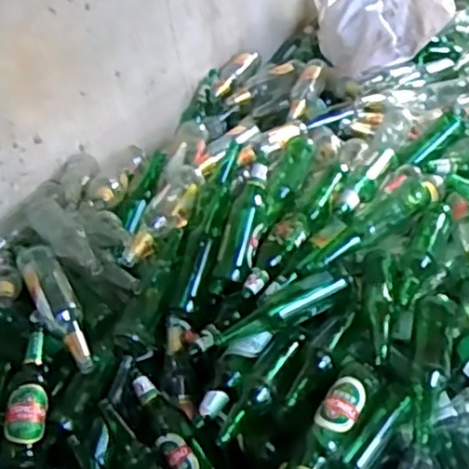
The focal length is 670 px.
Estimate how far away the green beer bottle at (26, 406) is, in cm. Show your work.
Endpoints: (41, 326), (19, 467)
Actual size: about 23.3 cm
Apparent size = sqrt((41 - 19)^2 + (467 - 326)^2) = 143 px
Distance from the camera = focal length * actual size / apparent size = 670 * 23.3 / 143 = 109.2 cm
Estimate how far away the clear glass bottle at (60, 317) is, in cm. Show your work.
Endpoints: (31, 246), (86, 373)
Actual size: about 25.0 cm
Apparent size = sqrt((86 - 31)^2 + (373 - 246)^2) = 138 px
Distance from the camera = focal length * actual size / apparent size = 670 * 25.0 / 138 = 121.4 cm
